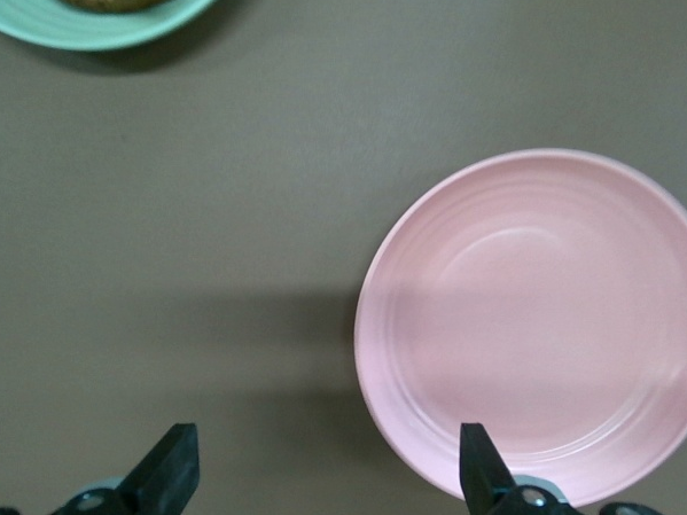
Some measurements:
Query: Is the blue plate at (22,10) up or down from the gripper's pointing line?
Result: Up
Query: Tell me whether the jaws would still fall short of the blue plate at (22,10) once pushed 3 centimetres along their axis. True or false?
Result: True
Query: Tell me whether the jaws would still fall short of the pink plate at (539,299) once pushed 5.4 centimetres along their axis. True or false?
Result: True
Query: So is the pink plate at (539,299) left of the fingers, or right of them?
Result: right
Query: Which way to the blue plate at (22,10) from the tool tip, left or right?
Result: left
